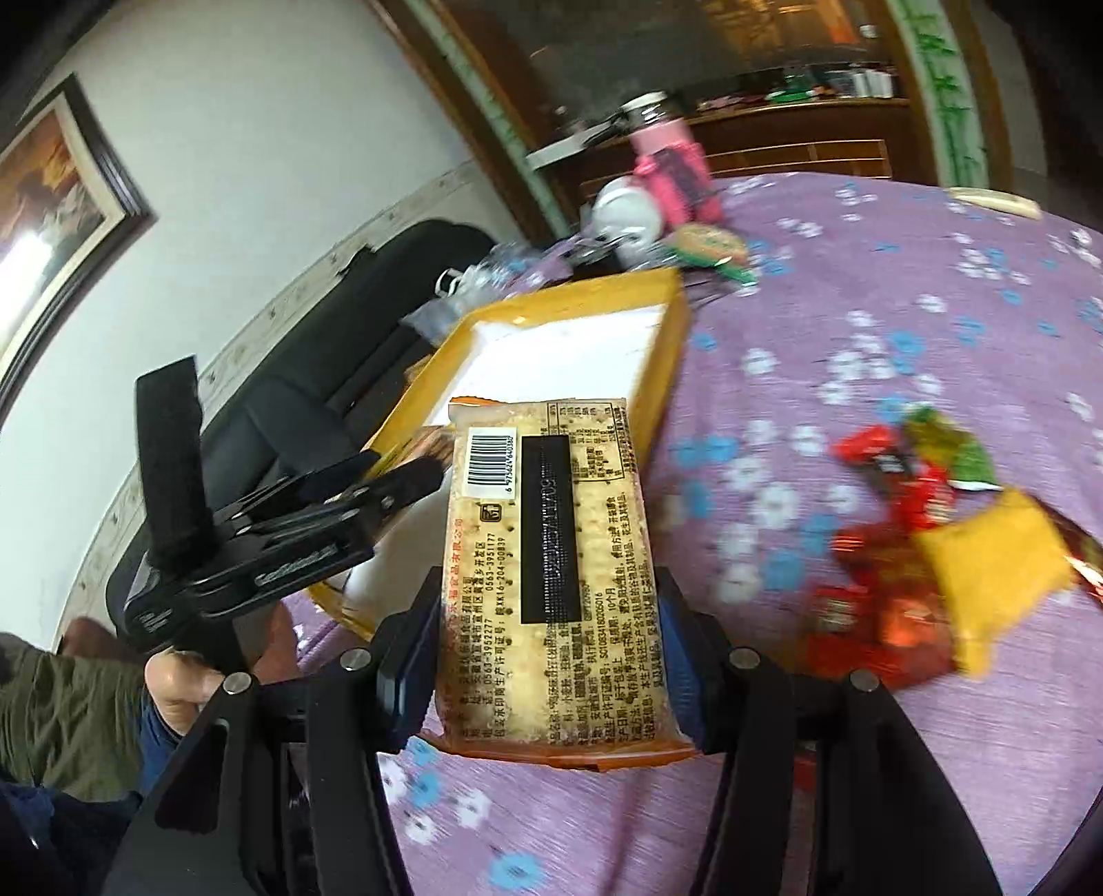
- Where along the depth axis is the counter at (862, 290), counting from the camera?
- 0.254 metres
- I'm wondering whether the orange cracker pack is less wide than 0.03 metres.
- no
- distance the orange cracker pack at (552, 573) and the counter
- 0.341 metres
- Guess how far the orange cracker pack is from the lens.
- 0.104 metres
